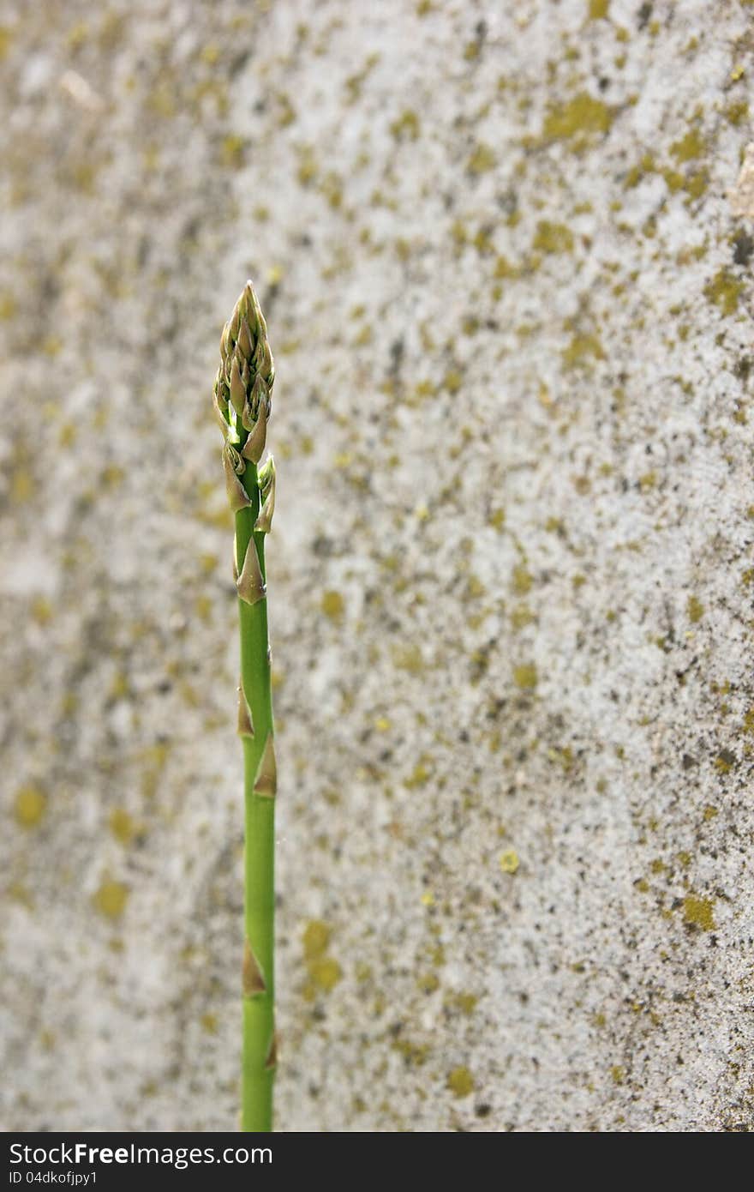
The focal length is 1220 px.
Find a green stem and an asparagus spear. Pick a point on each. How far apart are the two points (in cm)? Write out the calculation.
Green stem: pixel (255, 834), depth: about 27.0 cm
Asparagus spear: pixel (255, 687), depth: about 26.0 cm
Gap in the image plane: about 3.4 cm
Depth gap = 27.0 - 26.0 = 1.0 cm
Distance = sqrt(gap in the image plane^2 + depth gap^2) = sqrt(3.4^2 + 1.0^2) = 3.5 cm
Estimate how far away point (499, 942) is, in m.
0.32
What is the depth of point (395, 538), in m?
0.34
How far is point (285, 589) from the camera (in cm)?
36.0
